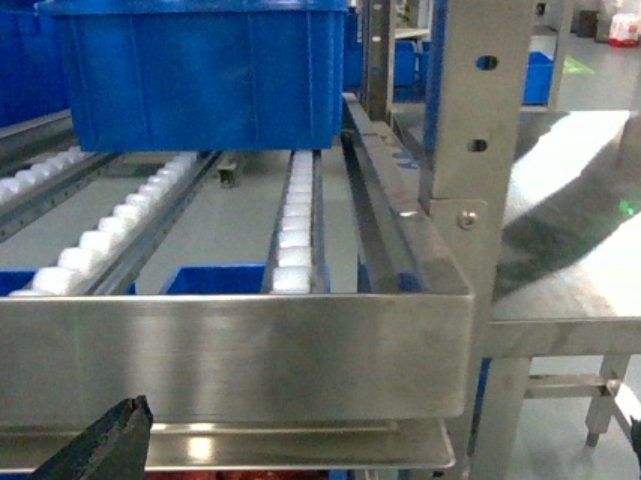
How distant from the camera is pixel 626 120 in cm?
96.5

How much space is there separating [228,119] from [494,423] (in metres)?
0.450

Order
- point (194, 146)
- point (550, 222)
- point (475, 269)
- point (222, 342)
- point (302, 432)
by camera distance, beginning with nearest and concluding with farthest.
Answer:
point (222, 342) → point (302, 432) → point (475, 269) → point (550, 222) → point (194, 146)

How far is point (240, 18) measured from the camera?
681mm

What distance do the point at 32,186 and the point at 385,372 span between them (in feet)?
1.593

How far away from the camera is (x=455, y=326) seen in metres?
0.271

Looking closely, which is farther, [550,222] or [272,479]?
[272,479]

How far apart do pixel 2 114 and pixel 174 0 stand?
0.321m

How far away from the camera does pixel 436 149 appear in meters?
0.365

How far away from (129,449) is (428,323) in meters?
0.197

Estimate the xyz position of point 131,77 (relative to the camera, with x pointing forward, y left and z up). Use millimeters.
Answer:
(712, 218, 187)

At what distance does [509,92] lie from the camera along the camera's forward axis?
1.139 feet

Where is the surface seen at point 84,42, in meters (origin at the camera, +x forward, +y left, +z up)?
(0.699, 0.266, 0.222)

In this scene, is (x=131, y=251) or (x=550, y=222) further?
(x=550, y=222)

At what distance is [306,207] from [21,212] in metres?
0.286

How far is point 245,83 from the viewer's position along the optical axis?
70.9 cm

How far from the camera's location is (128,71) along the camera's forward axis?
709 mm

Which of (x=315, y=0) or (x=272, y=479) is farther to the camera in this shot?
(x=272, y=479)

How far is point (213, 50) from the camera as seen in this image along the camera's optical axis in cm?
69.6

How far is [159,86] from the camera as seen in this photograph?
2.345 ft

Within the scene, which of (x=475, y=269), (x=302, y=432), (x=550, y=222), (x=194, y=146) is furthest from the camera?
(x=194, y=146)

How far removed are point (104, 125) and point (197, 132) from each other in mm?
112

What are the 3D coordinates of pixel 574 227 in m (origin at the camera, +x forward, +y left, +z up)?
(0.641, -0.271, 0.013)
